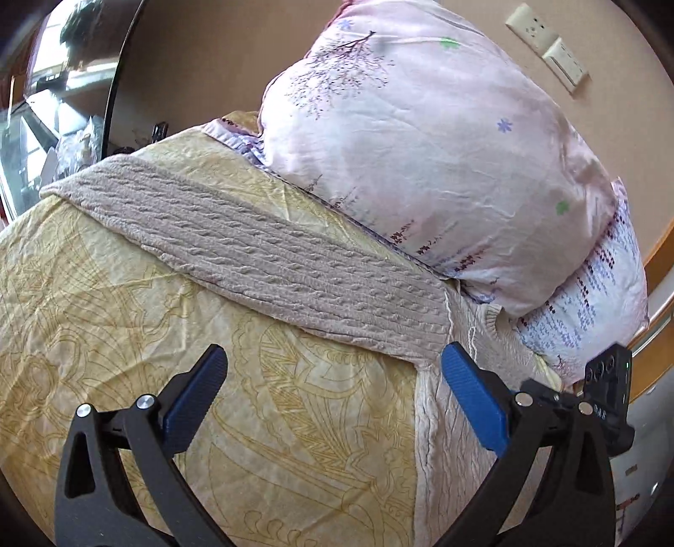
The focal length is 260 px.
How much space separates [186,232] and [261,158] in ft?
0.526

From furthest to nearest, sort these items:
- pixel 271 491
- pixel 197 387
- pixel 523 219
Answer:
pixel 523 219 > pixel 271 491 > pixel 197 387

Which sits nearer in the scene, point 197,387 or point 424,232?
point 197,387

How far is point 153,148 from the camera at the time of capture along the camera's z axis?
0.704 feet

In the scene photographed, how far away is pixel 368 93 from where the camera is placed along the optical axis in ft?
0.738

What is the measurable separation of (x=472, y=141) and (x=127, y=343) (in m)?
0.339

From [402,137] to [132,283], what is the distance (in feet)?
0.894

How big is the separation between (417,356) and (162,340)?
0.624ft

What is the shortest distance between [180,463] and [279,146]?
0.311 metres

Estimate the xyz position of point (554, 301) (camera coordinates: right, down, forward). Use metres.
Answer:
(0.442, 0.054, 0.380)

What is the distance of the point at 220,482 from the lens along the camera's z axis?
90 mm

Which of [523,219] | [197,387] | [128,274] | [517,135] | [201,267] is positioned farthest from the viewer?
[523,219]

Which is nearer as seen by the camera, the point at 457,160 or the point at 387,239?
the point at 457,160

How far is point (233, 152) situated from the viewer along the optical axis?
28.3 centimetres

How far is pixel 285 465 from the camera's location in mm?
114

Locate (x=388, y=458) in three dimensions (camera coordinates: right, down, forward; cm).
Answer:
(3.8, 13.2, 14.8)

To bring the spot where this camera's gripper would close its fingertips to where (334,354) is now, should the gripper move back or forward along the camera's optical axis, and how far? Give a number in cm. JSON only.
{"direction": "forward", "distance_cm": 5.5}

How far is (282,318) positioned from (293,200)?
0.162 meters

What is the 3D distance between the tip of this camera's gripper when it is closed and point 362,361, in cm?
7.4

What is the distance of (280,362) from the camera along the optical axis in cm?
15.9

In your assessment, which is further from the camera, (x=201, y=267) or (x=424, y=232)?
(x=424, y=232)

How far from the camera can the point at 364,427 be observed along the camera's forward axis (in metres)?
0.156

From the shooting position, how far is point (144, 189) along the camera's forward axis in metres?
0.172

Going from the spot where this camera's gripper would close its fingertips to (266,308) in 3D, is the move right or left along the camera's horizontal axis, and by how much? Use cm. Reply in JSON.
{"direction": "left", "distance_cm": 4.8}

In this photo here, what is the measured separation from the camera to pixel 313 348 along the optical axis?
181mm

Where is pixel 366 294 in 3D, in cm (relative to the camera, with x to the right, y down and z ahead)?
(2.9, 1.8, 24.1)

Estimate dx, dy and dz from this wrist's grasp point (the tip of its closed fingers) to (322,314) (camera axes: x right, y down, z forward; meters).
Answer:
(-0.010, -0.005, 0.064)
